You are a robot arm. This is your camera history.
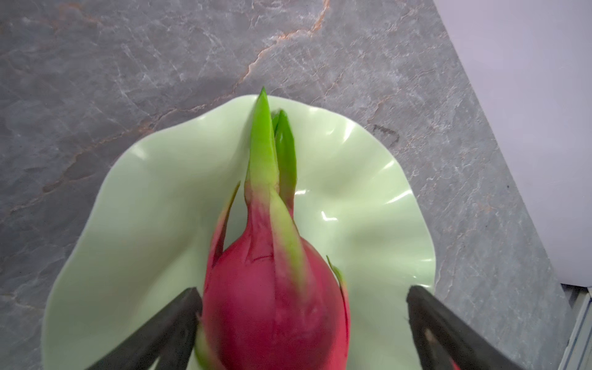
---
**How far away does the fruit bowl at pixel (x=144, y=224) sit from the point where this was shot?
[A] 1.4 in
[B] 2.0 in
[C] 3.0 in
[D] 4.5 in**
D

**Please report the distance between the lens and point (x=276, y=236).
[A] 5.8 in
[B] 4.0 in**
B

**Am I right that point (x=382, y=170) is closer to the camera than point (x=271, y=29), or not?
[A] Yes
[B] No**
A

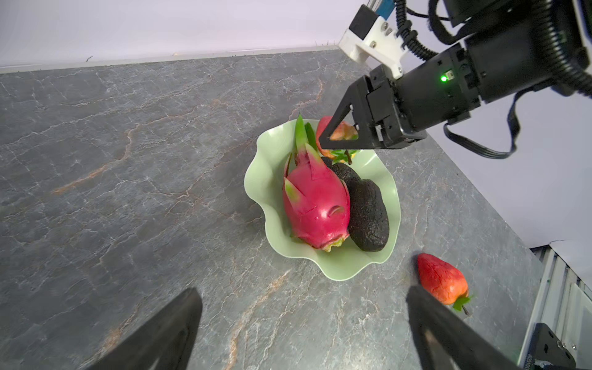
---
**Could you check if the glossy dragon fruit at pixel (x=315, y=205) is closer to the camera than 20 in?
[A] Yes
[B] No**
A

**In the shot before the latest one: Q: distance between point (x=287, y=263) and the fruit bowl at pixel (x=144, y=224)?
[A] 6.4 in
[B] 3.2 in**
B

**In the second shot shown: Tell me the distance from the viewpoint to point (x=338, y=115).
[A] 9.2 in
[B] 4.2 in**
A

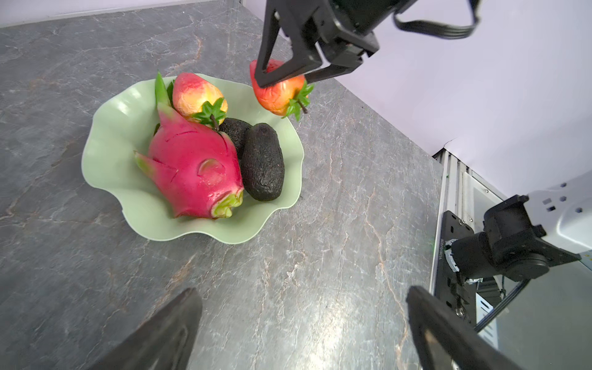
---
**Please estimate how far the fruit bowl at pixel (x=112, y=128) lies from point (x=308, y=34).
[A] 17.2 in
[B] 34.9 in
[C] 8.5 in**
C

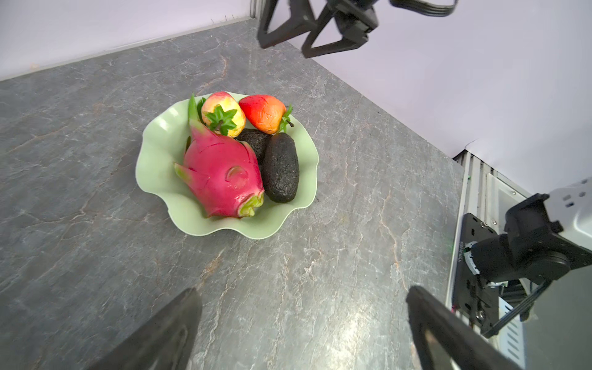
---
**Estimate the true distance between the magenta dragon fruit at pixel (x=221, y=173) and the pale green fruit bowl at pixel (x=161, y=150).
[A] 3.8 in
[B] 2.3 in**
A

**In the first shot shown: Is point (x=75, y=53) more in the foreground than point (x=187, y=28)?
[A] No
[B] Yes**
B

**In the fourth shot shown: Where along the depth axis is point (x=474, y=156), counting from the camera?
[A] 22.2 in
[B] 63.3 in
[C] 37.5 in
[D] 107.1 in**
A

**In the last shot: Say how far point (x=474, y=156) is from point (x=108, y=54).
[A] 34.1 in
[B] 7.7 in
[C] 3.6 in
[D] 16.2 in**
A

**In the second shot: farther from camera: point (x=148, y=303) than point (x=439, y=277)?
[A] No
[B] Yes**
A

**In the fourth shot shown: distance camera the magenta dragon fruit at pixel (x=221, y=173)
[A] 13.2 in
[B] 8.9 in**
B

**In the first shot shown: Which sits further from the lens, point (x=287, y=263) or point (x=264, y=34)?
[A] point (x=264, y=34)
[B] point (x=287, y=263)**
A

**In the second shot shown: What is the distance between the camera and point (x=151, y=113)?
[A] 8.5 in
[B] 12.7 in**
B

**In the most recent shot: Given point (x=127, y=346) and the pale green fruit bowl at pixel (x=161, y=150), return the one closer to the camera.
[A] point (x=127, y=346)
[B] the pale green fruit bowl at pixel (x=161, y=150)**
A

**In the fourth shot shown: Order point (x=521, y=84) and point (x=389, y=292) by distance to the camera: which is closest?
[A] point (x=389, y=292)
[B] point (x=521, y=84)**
A

